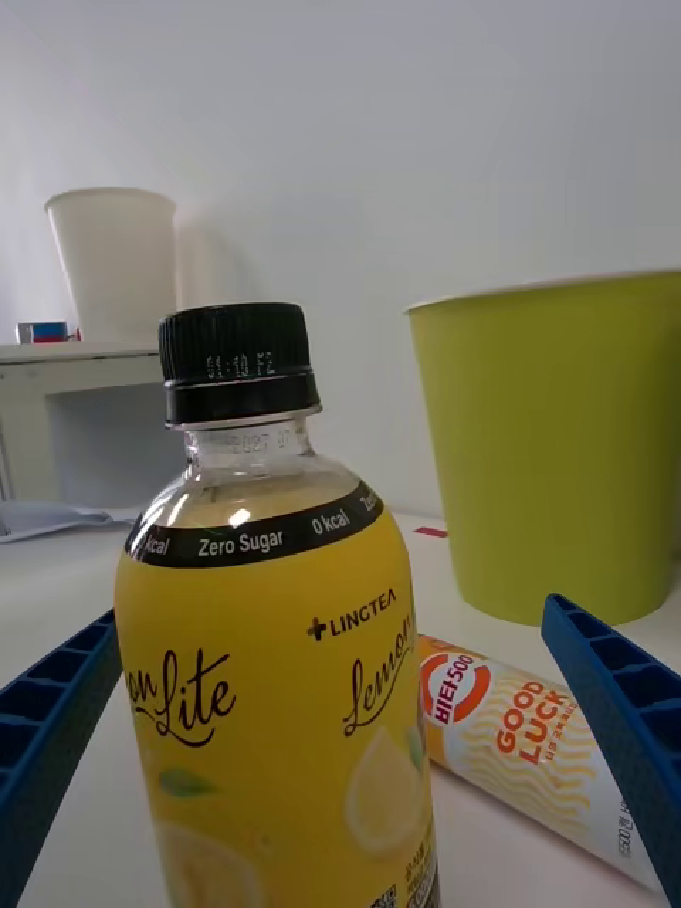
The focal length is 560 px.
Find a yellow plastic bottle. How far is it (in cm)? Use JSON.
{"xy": [277, 667], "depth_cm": 9.4}
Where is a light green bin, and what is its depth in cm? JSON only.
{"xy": [555, 447], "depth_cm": 34.9}
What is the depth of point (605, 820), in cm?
18.9
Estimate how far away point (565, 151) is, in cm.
45.9
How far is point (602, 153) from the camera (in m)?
0.44
